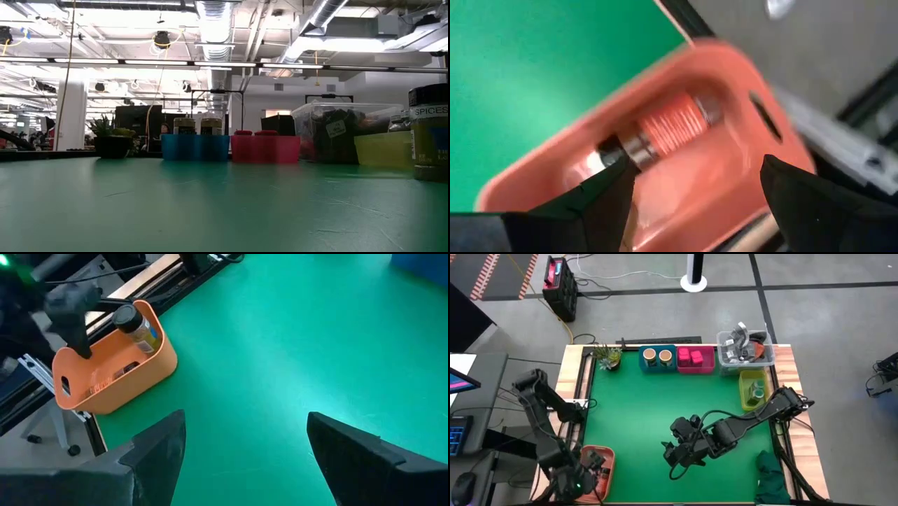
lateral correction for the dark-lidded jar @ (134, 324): left: 155 mm
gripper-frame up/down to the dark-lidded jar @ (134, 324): up: 14 mm
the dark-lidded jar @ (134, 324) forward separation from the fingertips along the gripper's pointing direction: 265 mm
